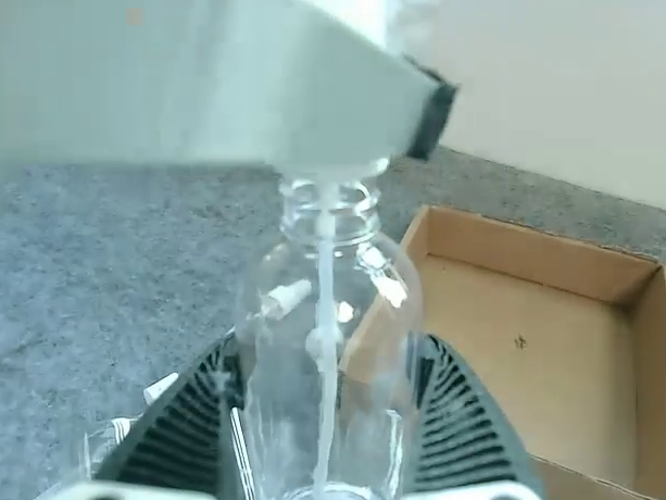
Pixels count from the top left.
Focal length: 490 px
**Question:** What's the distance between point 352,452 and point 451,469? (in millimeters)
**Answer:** 39 mm

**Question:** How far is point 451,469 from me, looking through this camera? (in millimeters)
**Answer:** 80 mm

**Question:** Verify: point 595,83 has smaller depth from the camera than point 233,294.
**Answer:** no

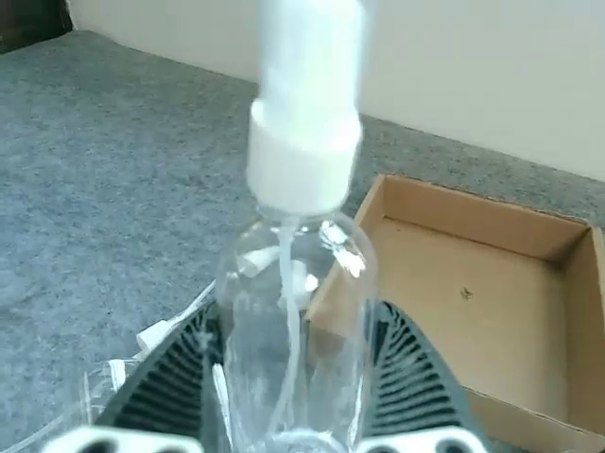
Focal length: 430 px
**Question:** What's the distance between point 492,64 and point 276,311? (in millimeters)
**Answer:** 384 mm

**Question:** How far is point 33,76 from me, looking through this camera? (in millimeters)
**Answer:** 540 mm

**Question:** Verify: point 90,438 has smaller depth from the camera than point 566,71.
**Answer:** yes

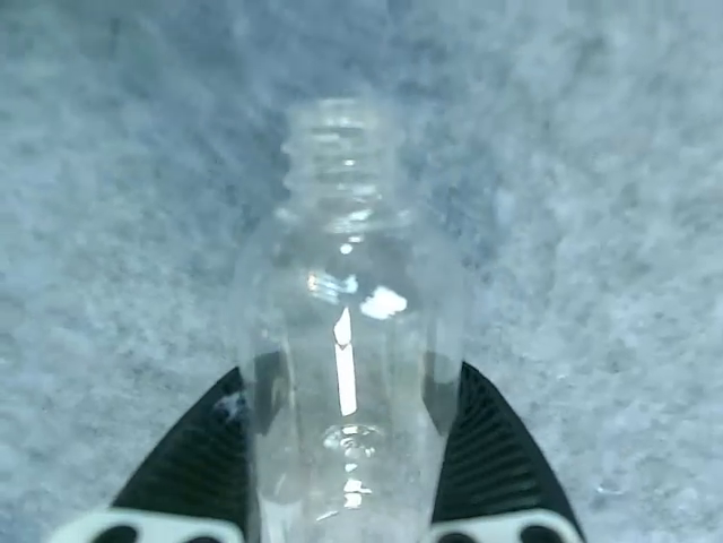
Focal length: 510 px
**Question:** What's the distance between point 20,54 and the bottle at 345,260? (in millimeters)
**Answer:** 73 mm

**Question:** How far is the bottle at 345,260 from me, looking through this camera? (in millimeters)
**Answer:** 102 mm

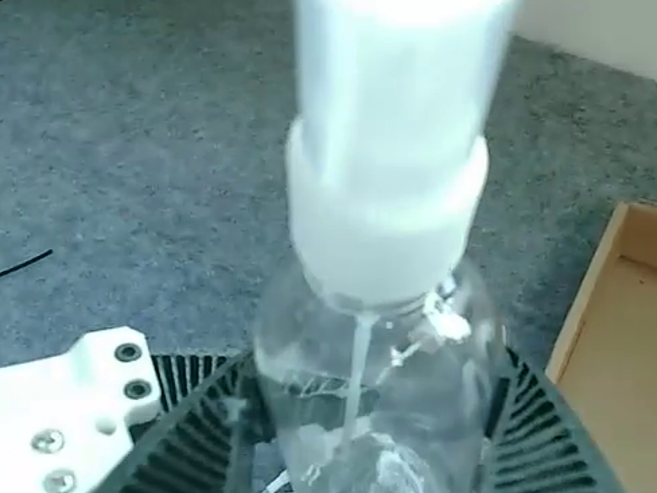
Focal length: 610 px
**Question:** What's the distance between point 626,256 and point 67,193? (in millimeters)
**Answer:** 351 mm

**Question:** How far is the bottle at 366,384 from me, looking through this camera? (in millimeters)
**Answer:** 104 mm

